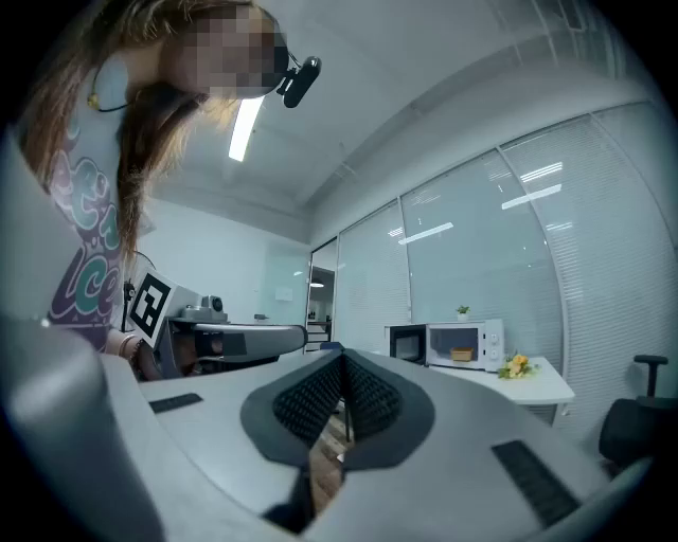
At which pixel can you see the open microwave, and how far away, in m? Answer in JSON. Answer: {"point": [459, 343], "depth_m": 0.86}
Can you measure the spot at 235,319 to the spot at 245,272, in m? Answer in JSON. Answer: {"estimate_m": 0.74}
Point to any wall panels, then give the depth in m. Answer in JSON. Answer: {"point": [477, 232], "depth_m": 0.94}
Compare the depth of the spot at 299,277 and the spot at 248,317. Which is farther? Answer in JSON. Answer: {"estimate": "spot at 299,277"}
